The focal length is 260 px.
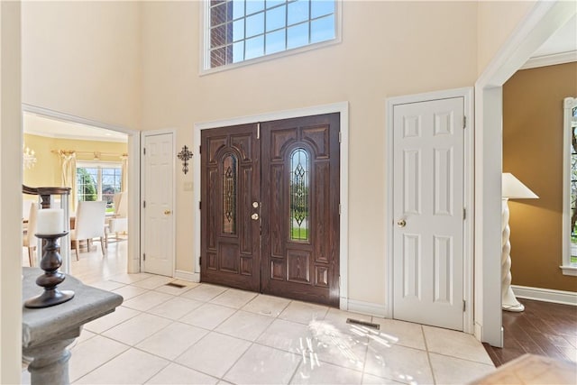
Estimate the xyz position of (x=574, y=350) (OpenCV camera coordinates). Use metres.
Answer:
(2.27, 1.25, 2.04)

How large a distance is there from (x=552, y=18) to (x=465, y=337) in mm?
2296

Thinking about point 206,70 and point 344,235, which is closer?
point 344,235

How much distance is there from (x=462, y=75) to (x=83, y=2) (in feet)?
14.7

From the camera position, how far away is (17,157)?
656 mm

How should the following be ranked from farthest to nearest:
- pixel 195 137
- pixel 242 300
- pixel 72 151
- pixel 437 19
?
pixel 72 151 > pixel 195 137 > pixel 242 300 > pixel 437 19

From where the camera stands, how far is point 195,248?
3498mm

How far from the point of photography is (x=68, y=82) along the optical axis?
3146 mm

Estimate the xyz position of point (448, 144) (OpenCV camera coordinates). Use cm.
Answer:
(144, -43, 232)

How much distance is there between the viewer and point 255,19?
3.38m

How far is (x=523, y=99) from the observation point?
115 inches

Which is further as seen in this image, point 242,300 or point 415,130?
point 242,300

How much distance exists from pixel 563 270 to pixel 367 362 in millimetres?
2632

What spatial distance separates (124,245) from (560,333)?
23.3ft

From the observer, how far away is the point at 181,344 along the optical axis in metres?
2.08

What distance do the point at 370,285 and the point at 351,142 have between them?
1478 millimetres

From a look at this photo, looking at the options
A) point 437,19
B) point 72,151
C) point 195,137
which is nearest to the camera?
point 437,19

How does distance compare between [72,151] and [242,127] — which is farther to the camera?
[72,151]

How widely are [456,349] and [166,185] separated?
376cm

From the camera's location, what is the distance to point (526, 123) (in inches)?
115

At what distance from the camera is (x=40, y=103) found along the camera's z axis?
9.42 feet

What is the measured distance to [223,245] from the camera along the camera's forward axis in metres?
3.34

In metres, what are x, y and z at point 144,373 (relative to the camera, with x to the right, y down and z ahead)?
(-0.98, 1.23, 1.75)
